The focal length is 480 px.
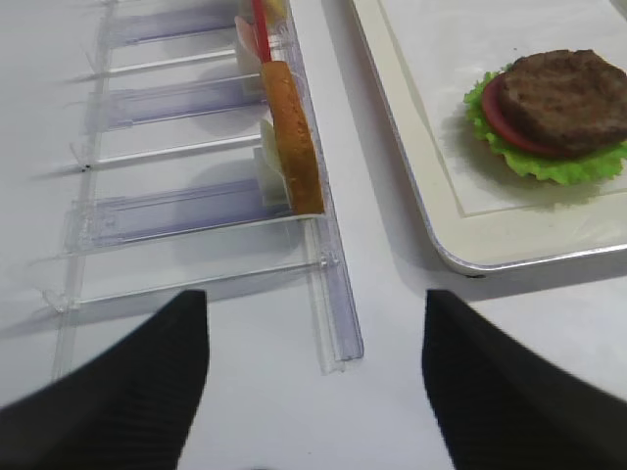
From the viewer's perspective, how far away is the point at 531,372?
7.9cm

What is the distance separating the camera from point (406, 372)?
272 mm

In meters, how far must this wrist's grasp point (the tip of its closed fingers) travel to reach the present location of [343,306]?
0.18

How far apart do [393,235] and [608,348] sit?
0.451ft

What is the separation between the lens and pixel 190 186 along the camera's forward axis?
1.173 feet

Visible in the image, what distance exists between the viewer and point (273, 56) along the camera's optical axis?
43.5 centimetres

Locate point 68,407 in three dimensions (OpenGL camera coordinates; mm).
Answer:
(-34, -27, -68)

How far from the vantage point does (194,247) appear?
0.33 metres

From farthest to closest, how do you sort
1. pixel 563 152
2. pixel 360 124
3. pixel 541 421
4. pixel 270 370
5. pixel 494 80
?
1. pixel 360 124
2. pixel 494 80
3. pixel 563 152
4. pixel 270 370
5. pixel 541 421

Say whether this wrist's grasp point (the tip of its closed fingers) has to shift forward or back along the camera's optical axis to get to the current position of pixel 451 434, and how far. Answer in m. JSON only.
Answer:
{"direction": "back", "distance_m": 0.019}

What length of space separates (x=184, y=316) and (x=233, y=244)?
0.751 ft

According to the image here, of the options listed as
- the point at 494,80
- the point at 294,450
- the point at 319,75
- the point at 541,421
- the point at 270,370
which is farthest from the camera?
the point at 319,75

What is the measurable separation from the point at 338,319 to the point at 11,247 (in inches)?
9.26

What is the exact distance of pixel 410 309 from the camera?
293 millimetres

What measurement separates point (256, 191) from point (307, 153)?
101 mm

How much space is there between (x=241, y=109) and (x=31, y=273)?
19.6cm

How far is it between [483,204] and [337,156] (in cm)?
11.1

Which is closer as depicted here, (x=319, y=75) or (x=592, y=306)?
(x=592, y=306)

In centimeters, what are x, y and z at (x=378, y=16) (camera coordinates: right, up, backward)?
(6.0, 18.5, -45.3)

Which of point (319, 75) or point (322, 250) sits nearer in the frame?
point (322, 250)

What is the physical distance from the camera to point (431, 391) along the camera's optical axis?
0.372 ft

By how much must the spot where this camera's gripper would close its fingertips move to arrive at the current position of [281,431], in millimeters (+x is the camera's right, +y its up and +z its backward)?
(-19, -90, -139)

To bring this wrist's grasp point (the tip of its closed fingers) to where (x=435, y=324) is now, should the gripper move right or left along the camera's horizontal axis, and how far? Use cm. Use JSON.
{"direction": "right", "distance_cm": 2.6}

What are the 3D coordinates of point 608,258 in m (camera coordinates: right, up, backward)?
(0.184, -0.028, -0.303)

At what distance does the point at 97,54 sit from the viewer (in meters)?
0.45

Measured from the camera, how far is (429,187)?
335mm

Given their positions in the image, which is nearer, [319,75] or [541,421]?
[541,421]
